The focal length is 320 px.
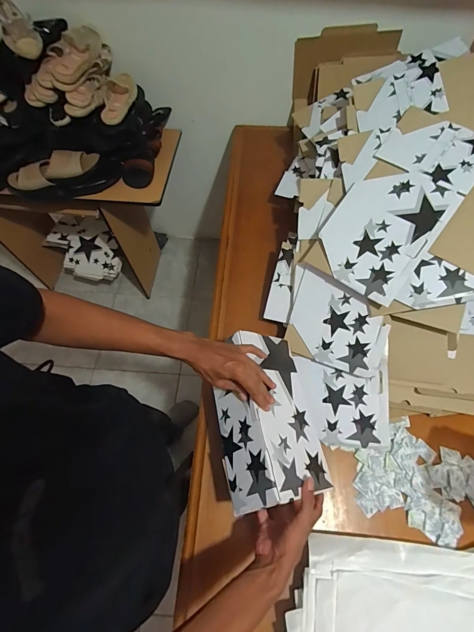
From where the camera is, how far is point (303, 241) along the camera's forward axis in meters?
0.747

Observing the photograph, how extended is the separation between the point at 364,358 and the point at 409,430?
7.55 inches

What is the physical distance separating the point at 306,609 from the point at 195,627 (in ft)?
0.744

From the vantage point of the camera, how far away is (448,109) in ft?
2.095

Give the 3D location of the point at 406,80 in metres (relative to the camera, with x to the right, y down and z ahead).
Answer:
(0.384, -0.535, 0.665)

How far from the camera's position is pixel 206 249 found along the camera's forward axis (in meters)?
1.745

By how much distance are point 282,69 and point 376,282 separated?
824 mm

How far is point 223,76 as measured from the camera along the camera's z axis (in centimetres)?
98.6

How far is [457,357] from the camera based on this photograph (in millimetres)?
686

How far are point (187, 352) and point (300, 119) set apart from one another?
85.2cm

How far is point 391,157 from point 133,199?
762 millimetres

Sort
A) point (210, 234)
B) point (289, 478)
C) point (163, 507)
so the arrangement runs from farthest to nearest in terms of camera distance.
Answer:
point (210, 234)
point (289, 478)
point (163, 507)

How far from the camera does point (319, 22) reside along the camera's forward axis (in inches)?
33.26

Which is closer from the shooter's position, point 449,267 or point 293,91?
point 449,267

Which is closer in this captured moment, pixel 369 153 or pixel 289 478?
pixel 289 478

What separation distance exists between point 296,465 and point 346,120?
0.762 m

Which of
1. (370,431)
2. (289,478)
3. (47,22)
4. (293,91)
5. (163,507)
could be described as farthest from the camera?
(293,91)

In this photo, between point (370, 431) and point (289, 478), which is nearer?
point (289, 478)

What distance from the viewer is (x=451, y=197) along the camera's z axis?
0.612 m

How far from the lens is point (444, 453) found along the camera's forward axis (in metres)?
0.681

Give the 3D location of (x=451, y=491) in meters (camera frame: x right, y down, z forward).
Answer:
(0.413, 0.332, 0.650)

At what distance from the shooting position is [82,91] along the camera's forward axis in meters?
0.844

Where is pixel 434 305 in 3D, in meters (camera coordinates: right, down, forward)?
(0.383, -0.024, 0.613)
